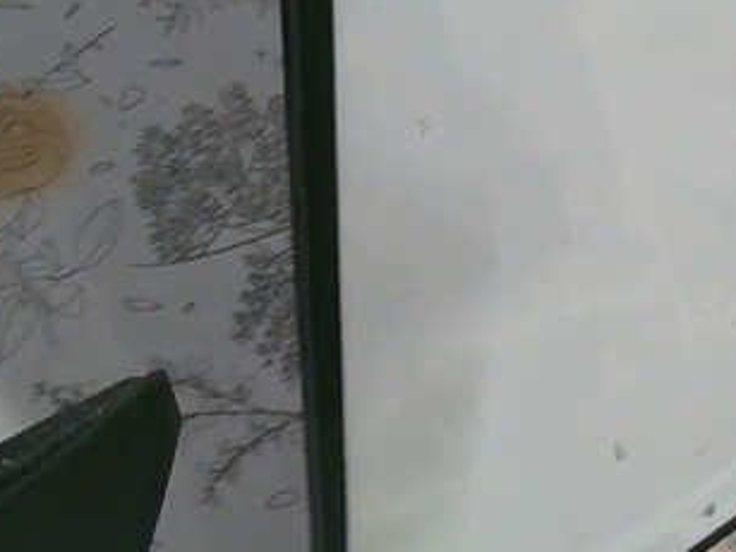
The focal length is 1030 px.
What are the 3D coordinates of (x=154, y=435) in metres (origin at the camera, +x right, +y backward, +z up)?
(-0.028, -0.142, -0.021)

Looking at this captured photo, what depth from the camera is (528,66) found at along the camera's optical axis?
0.512ft

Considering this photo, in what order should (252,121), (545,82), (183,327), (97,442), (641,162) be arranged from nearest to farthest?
1. (97,442)
2. (545,82)
3. (641,162)
4. (183,327)
5. (252,121)

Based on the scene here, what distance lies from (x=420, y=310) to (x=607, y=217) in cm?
4.4

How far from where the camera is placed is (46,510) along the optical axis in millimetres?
109

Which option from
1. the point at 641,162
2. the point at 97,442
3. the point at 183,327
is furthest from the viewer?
the point at 183,327

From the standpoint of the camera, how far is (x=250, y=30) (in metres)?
0.303

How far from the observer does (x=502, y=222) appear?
0.169 meters

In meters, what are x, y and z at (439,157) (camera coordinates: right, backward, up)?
(0.011, -0.153, 0.018)

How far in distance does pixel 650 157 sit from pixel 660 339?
0.048m

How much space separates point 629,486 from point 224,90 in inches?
6.03

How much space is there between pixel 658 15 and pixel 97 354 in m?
0.154

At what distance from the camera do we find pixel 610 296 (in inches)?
7.79

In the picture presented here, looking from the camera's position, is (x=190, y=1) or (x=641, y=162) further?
(x=190, y=1)

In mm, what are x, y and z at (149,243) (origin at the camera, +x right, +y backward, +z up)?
(-54, -269, 8)

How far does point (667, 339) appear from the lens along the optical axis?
0.718 feet

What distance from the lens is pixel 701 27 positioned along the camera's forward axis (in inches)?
6.99

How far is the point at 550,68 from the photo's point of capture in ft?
0.523

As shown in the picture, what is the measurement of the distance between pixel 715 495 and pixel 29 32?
0.219m

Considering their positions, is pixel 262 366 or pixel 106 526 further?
pixel 262 366

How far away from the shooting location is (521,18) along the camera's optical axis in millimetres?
150

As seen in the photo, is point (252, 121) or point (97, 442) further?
point (252, 121)
